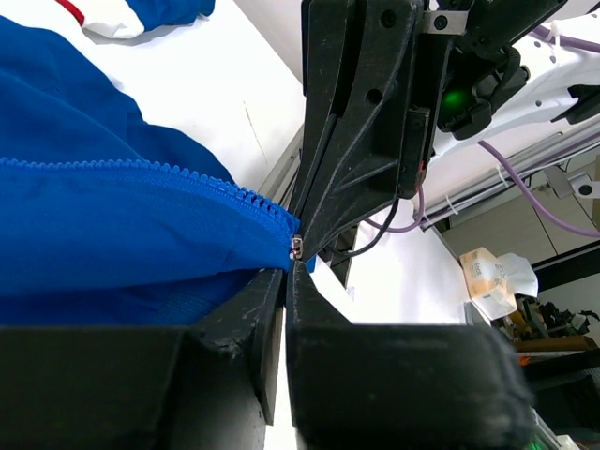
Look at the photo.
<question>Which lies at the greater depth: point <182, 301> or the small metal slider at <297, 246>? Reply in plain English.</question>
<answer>Given point <182, 301> and the small metal slider at <297, 246>, the farther one from the lens is the small metal slider at <297, 246>.</answer>
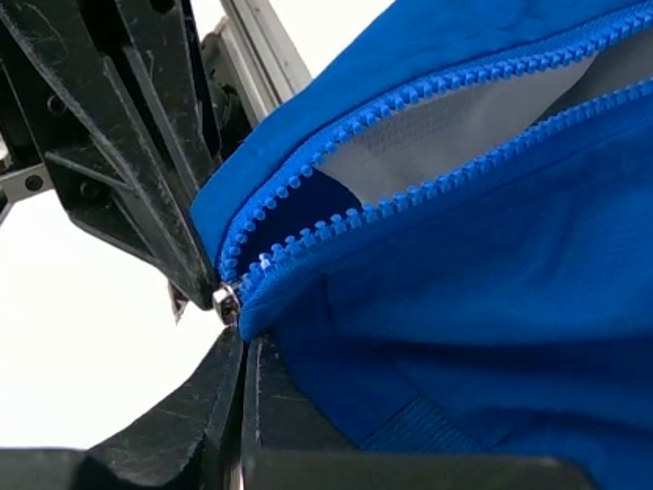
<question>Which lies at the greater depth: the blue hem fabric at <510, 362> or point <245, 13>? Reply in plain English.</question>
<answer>Given the blue hem fabric at <510, 362> and point <245, 13>, the farther one from the lens is point <245, 13>.</answer>
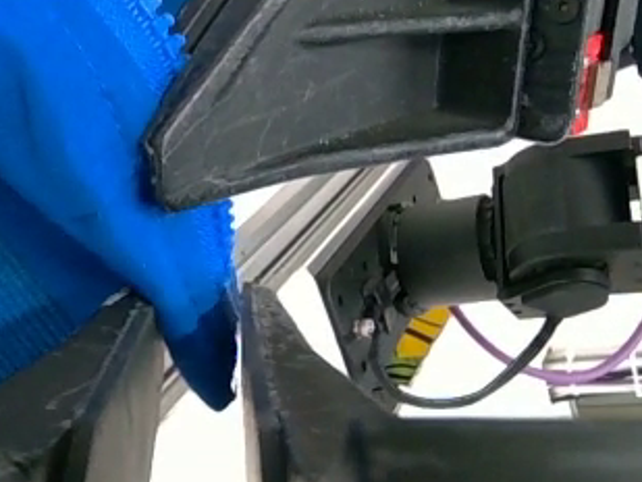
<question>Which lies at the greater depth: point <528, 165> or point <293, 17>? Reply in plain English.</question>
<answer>Given point <528, 165> and point <293, 17>, the farther one from the lens is point <528, 165>.</answer>
